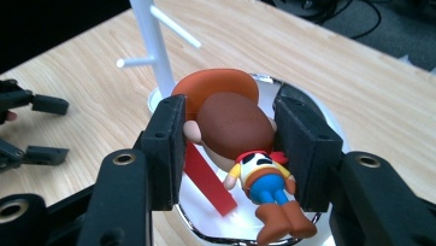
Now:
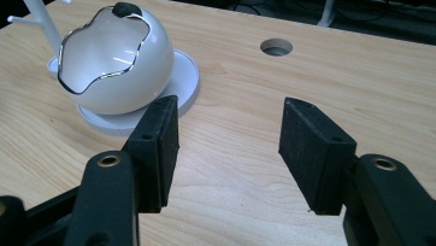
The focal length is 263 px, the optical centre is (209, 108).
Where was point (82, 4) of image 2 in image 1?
[196, 4]
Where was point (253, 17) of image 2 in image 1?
out of view
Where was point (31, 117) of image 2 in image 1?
hidden
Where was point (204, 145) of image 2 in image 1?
out of view
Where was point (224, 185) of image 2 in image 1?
out of view
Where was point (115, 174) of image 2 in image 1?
on the gripper
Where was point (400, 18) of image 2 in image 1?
out of view
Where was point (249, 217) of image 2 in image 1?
out of view
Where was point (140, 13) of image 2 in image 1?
hidden
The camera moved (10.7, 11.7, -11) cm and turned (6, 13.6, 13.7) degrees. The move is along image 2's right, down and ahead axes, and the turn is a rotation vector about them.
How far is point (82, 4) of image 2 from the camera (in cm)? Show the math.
Match in image 1: (196, 4)
Lens distortion: small
Without the rotation = (196, 4) rotated by (-6, -13.6, -13.7) degrees = (112, 44)
Parallax in y = 44 − 4 = 40 px
Pixels from centre = 44 − 108 = -64 px
Depth = (focal length × move down − pixels from centre × move ahead) ÷ parallax = (263 × 11.7 − (-64) × (-11)) ÷ 40 = (3077.1 − 704) ÷ 40 = 2373.1 ÷ 40 = 59.3 cm
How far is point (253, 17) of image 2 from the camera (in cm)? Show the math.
Match in image 1: out of view, so can't triangulate
Estimated depth ≈ 48.0 cm
